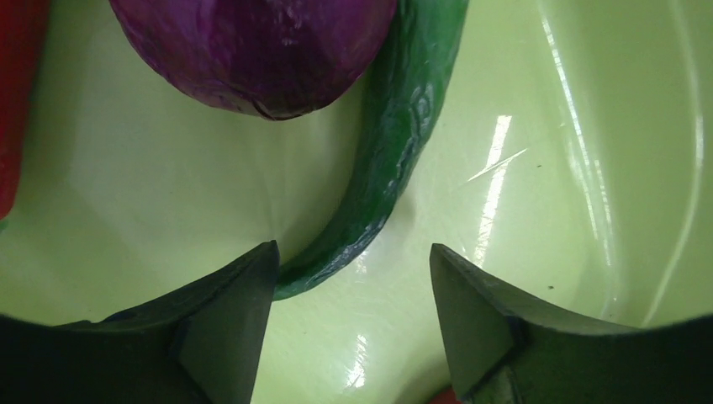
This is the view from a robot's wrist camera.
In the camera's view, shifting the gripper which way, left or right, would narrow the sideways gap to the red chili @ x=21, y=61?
Left.
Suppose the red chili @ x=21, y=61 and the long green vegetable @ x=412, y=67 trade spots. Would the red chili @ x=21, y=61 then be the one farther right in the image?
Yes.
